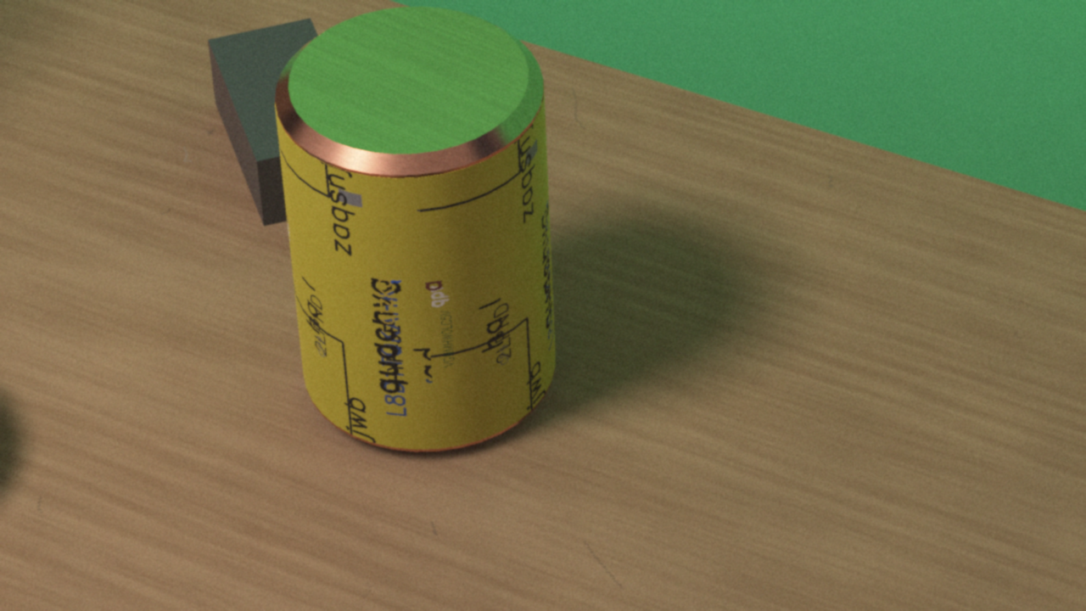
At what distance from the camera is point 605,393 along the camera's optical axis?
1045 mm

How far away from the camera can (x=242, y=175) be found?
3.696ft

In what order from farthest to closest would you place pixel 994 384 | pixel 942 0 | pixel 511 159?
1. pixel 942 0
2. pixel 994 384
3. pixel 511 159

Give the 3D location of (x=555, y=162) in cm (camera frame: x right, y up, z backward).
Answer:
(0.4, 4.5, -112.6)

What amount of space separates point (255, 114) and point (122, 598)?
186 millimetres

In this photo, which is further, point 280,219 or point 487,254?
point 280,219

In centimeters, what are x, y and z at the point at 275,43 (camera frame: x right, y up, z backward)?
(-8.5, 8.3, -113.5)

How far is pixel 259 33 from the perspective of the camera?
3.737 ft

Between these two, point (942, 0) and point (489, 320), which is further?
point (942, 0)

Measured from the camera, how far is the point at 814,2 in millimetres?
1228

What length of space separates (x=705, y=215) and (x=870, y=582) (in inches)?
6.44

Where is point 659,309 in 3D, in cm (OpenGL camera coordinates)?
(3.5, -0.1, -107.2)

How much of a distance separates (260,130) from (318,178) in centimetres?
13.7

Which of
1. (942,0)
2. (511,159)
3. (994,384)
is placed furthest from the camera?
(942,0)

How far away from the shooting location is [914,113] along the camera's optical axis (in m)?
1.236

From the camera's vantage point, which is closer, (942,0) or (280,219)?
(280,219)

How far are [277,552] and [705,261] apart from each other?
0.565 feet

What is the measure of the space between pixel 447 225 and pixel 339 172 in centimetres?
3.3

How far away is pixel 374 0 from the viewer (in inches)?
46.99

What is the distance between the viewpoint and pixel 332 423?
1.033m

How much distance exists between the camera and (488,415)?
102.0cm

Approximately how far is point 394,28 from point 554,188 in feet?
0.435

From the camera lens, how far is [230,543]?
3.294ft
